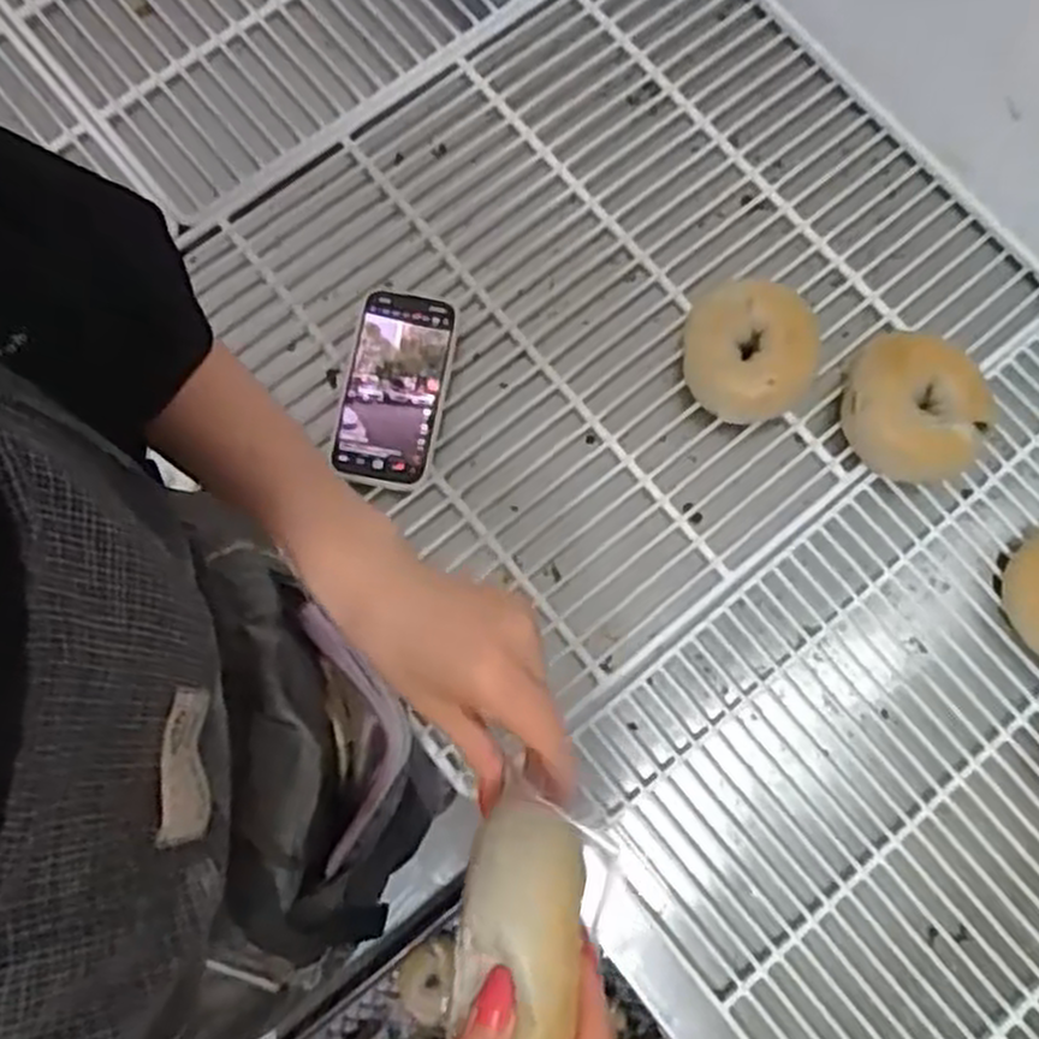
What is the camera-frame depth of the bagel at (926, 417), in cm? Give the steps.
Opposite edges: (839, 407), (995, 407)
Physical size across the view ≈ 11.9 cm
Size in pixels = 995 - 839 = 156 px
Focal length ≈ 950 px
Depth = focal length × physical size / size in pixels = 950 × 11.9 / 156 = 72.5 cm
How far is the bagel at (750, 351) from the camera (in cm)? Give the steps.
Opposite edges: (749, 278), (749, 425)
Physical size across the view ≈ 11.3 cm
Size in pixels = 425 - 278 = 147 px
Depth = focal length × physical size / size in pixels = 950 × 11.3 / 147 = 73.0 cm
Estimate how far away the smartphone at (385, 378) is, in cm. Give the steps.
Opposite edges: (414, 294), (375, 485)
Physical size across the view ≈ 14.9 cm
Size in pixels = √((414 - 375)² + (485 - 294)²) = 195 px
Depth = focal length × physical size / size in pixels = 950 × 14.9 / 195 = 72.6 cm
